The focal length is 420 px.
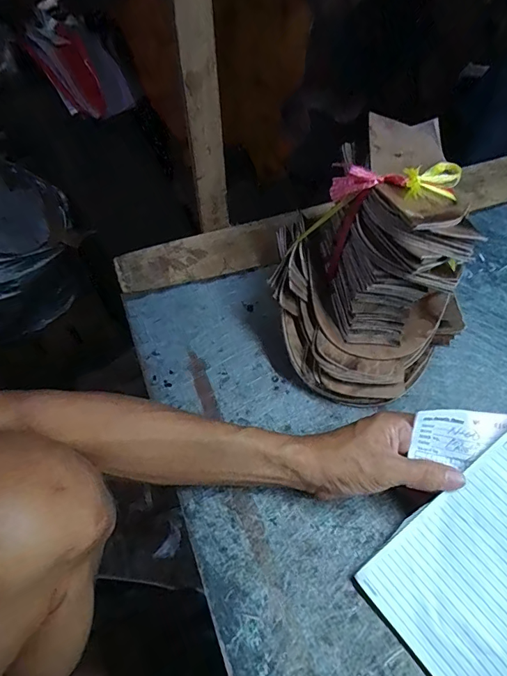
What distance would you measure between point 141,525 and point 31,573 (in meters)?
1.030

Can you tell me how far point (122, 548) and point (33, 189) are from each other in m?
1.007

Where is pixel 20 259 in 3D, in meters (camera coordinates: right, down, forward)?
(-0.577, -0.194, 1.036)

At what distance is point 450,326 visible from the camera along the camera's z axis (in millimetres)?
417

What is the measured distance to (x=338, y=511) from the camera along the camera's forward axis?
0.364 m

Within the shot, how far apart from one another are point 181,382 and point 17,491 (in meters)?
0.199

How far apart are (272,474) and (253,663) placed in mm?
129

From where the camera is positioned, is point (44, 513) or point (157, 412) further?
point (157, 412)

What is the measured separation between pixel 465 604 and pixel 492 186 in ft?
1.878

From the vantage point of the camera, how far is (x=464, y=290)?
513 millimetres

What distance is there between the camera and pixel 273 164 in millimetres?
1508

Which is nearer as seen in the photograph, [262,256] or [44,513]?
[44,513]

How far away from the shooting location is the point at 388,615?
0.316m

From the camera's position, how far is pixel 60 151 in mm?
1217

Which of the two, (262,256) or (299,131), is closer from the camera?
(262,256)

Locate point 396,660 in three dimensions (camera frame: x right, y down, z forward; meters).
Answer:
(0.104, 0.235, 0.306)

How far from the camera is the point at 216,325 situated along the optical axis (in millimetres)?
472

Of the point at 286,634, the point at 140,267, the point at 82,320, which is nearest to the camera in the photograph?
the point at 286,634

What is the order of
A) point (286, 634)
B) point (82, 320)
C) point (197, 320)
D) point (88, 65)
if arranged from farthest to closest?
point (82, 320) > point (88, 65) > point (197, 320) > point (286, 634)

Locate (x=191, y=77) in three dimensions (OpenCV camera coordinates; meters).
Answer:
(-0.060, -0.254, 0.408)

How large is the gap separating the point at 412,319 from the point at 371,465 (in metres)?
0.169

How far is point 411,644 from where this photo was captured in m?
0.306

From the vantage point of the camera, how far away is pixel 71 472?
0.275 meters
